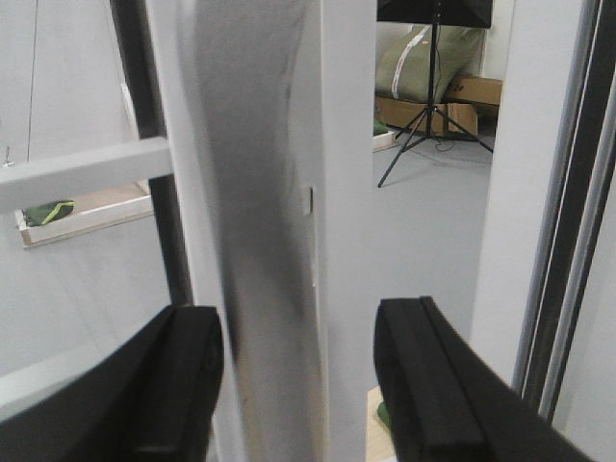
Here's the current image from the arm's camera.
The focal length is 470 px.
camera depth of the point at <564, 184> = 32.1 centimeters.
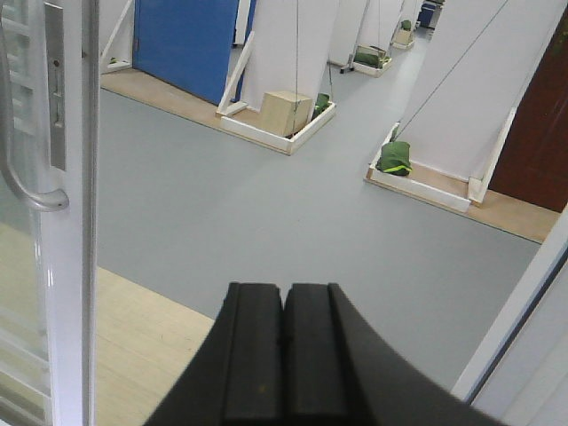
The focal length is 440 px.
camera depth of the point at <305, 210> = 232.0 centimeters.
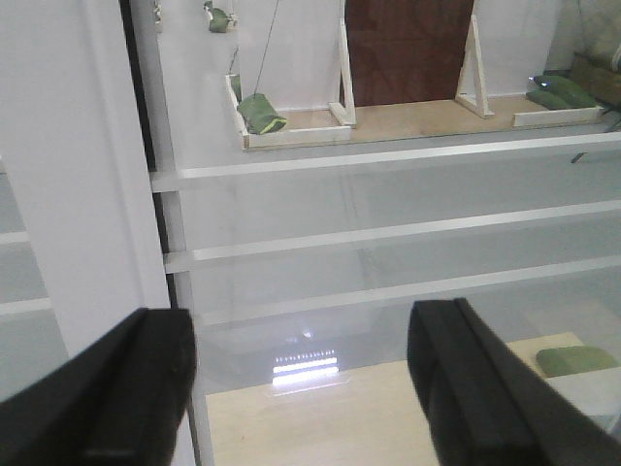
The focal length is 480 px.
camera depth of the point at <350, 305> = 41.7 centimeters.
